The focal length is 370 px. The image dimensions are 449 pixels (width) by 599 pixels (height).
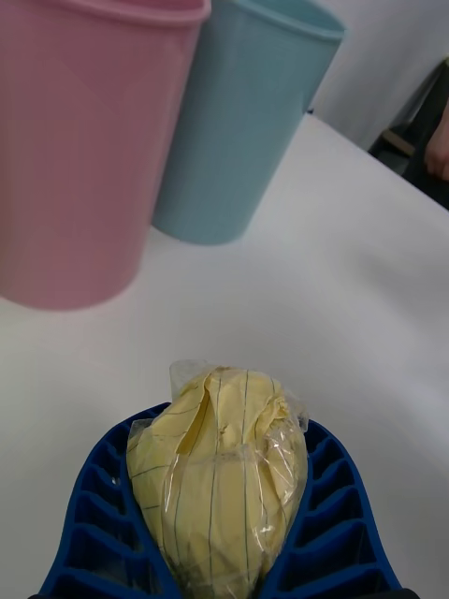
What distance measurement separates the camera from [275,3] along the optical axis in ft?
1.147

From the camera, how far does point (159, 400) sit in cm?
28.8

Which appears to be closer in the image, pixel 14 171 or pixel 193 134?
pixel 14 171

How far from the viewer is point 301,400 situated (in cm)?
32.8

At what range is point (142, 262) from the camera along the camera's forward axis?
37.3cm

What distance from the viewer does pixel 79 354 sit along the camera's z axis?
29.3cm

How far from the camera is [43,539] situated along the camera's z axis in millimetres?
211

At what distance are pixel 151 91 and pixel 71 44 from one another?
4.4 centimetres

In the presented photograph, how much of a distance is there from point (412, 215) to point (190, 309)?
0.500 meters

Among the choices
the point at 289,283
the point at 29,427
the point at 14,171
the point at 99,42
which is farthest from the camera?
the point at 289,283

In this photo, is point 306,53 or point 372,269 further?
point 372,269

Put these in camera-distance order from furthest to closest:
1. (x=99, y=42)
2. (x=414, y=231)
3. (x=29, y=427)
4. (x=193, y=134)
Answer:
1. (x=414, y=231)
2. (x=193, y=134)
3. (x=29, y=427)
4. (x=99, y=42)

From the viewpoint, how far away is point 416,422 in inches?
13.91

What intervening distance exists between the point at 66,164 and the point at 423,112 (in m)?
1.382

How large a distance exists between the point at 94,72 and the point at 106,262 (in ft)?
0.445

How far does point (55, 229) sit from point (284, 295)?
0.252 m

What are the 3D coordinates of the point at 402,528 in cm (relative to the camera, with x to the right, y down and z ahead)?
(13.9, 17.6, 28.3)

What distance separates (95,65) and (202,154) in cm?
15.8

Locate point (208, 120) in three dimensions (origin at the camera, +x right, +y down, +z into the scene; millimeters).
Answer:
(-12, -146, 295)

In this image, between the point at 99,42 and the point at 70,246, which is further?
the point at 70,246

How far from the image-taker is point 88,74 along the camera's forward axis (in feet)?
0.554

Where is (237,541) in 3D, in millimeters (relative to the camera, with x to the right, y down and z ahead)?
(3, 50, 77)

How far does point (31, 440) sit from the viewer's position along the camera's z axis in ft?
0.796
